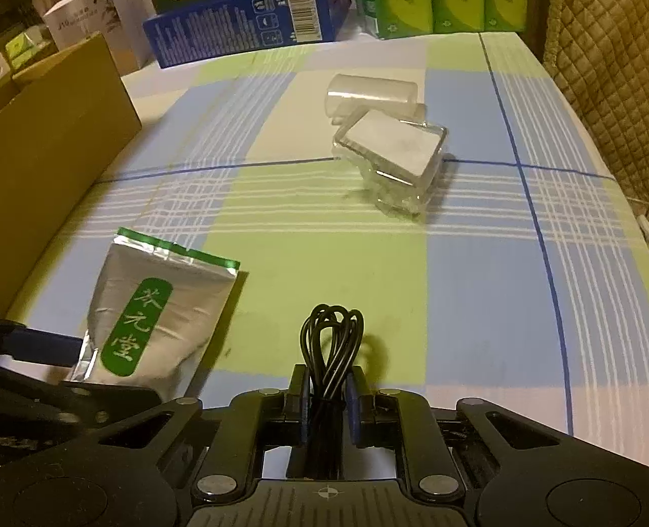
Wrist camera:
From where the picture was taken, the cardboard box seen at x=25, y=178 is about 0.25 meters away.
The camera's distance to the surface at x=340, y=193 comes out to 0.26 meters.
The estimated distance from the cardboard box seen at x=25, y=178 to the surface at x=132, y=373 is 0.23 meters.
The range from the camera to the surface at x=533, y=447 is 0.07 meters.
